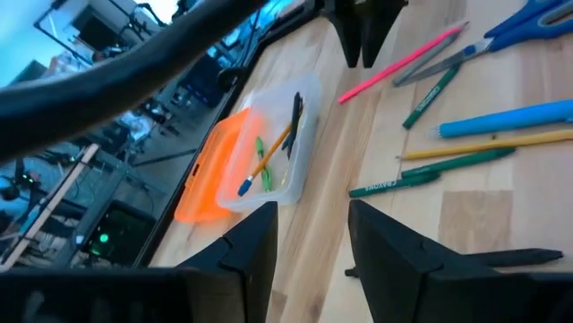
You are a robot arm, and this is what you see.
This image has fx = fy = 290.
[INFO] left/right shift for the blue marker at (506,120): right 16 cm
[INFO] left/right shift for the yellow pencil at (488,144): right 15 cm
[INFO] range to the blue marker at (506,120): 23 cm
